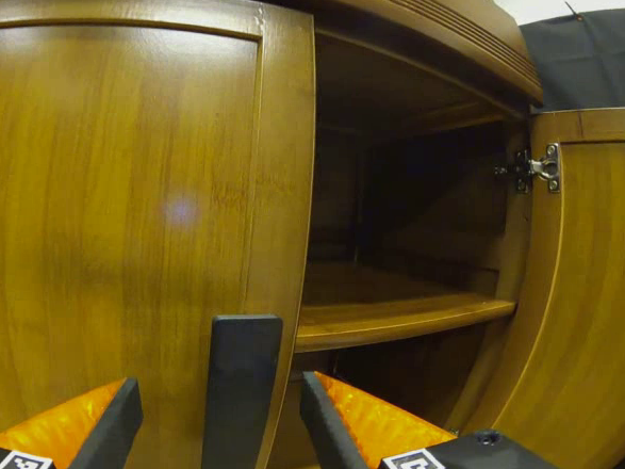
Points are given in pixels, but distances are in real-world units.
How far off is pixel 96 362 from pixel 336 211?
0.481 meters

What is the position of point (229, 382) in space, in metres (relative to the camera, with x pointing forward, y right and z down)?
(0.154, -0.038, 0.085)

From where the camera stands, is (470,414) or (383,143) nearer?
(470,414)

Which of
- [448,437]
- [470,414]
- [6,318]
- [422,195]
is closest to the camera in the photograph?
[448,437]

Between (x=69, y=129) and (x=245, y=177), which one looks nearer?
(x=69, y=129)

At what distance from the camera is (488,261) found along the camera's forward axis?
1.181ft

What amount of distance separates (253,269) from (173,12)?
6.37 inches

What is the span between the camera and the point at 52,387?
0.124 m

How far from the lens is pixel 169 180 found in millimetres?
146

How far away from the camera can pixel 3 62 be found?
92 millimetres

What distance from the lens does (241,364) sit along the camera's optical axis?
156mm

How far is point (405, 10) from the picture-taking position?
194mm

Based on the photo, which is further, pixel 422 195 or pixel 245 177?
pixel 422 195

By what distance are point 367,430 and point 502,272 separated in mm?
309

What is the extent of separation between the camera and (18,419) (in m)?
0.113

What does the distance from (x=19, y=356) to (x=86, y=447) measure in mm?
90

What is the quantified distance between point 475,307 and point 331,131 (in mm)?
376

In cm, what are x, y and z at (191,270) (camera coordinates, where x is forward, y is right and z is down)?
(15.6, -5.8, 2.0)

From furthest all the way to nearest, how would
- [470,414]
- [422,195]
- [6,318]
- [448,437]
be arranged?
[422,195], [470,414], [6,318], [448,437]

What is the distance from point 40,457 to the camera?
0.173 ft

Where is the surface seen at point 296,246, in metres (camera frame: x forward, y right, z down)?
(0.184, -0.008, 0.008)

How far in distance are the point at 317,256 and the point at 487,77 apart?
1.339ft

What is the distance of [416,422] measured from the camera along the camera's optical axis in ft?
0.333
